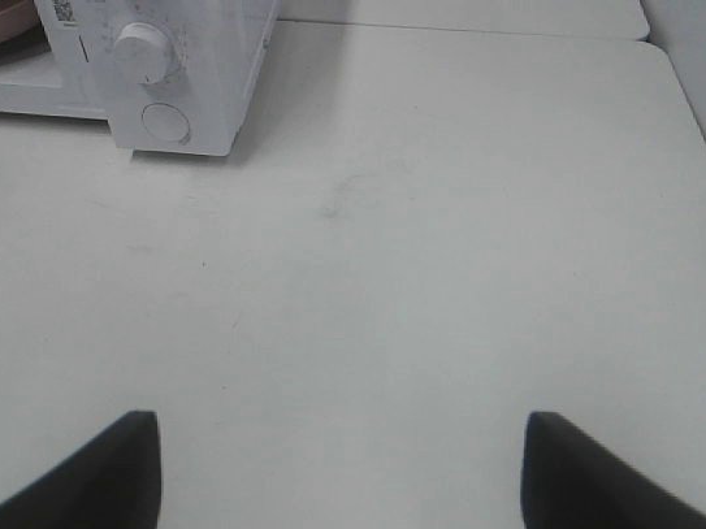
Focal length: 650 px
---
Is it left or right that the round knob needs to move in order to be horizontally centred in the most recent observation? Right.
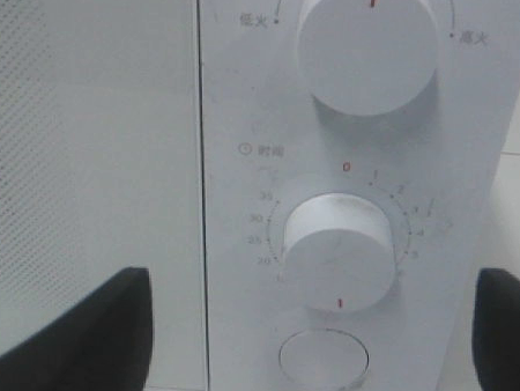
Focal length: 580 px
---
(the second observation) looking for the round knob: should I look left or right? Right.
